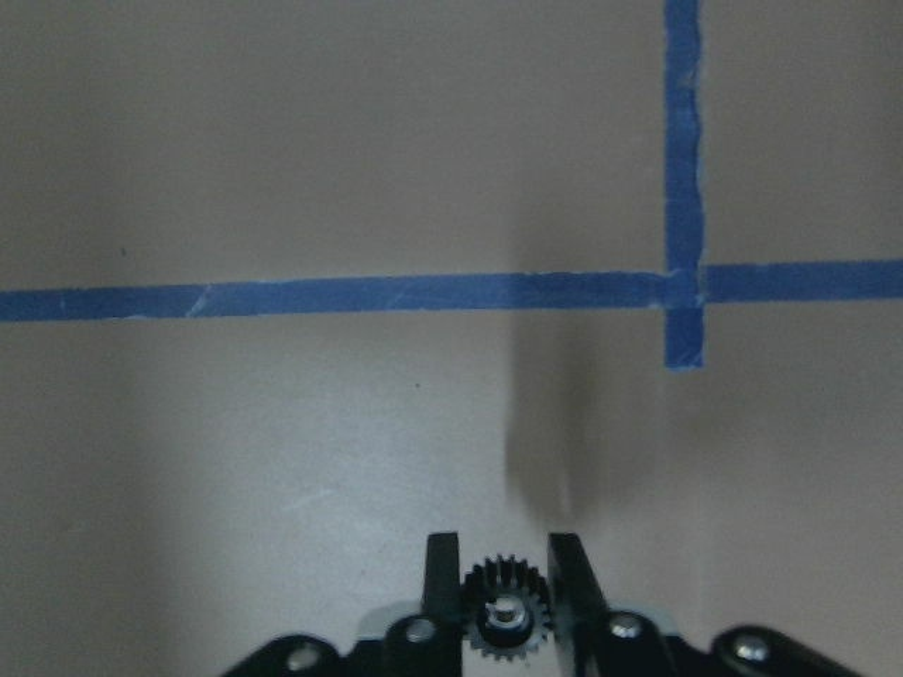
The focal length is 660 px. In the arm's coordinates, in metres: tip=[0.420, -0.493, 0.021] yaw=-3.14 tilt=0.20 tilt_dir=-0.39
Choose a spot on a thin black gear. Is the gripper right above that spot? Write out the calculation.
Thin black gear: at (494, 578)
Going straight down, the gripper lands at: (502, 574)
Gap right in the picture ≈ -0.001 m
Gap up in the picture ≈ 0.002 m
Picture right, in the arm's axes = (cos(yaw), sin(yaw)) = (cos(-3.14), sin(-3.14)) = (-1.000, -0.002)
Picture up, in the arm's axes = (-sin(yaw), cos(yaw)) = (0.002, -1.000)
Move = gap right × picture right + gap up × picture up = -0.001 × (-1.000, -0.002) + 0.002 × (0.002, -1.000) = (0.001, -0.002) m
New position = tip + move = (0.420, -0.493) + (0.001, -0.002) = (0.421, -0.495) m
Length of the move = √(0.001² + (-0.002)²) = 0.002 m
Lined up (within 0.02 m)? 0.002 < 0.02, so yes
